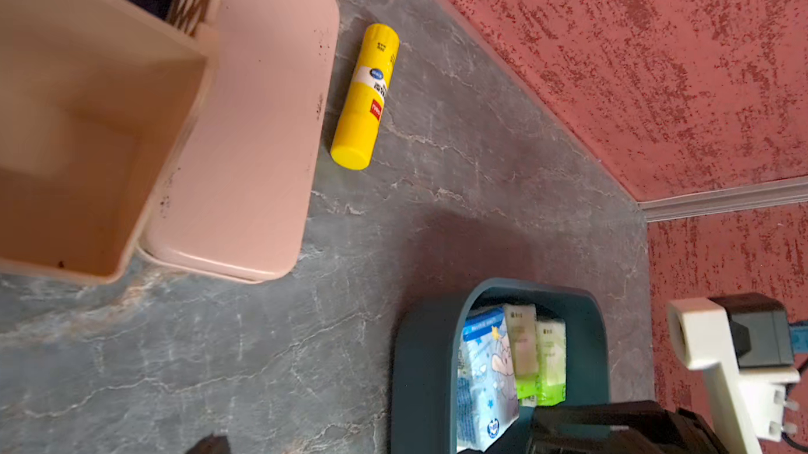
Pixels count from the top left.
**If you're looking at the pale blue pocket tissue pack in the image and want to look at the yellow tube next, which way do you shift your gaze, right or left?**
Left.

**Which way would a fan aimed from the yellow tube at the pale blue pocket tissue pack push the air, right or left as seen by the camera?**
Right.

